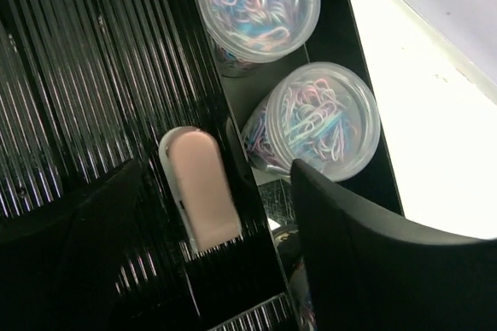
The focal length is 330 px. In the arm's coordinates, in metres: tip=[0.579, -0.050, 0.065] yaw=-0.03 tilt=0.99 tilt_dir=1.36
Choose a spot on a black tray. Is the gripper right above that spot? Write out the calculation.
Black tray: at (78, 50)
Where the gripper would land: (206, 183)
Gap right in the image ~ -0.063 m
Gap up in the image ~ 0.068 m
Image right, in the arm's axes = (cos(yaw), sin(yaw)) = (cos(-0.03), sin(-0.03)) = (1.000, -0.030)
Image up, in the arm's axes = (-sin(yaw), cos(yaw)) = (0.030, 1.000)
Move = gap right * image right + gap up * image up = -0.063 * (1.000, -0.030) + 0.068 * (0.030, 1.000) = (-0.061, 0.070) m
Goal = tip + move = (0.579, -0.050) + (-0.061, 0.070) = (0.518, 0.020) m
Distance to move = sqrt((-0.061)**2 + 0.070**2) = 0.093 m
Lined up (within 0.02 m)? 0.093 >= 0.02, so no
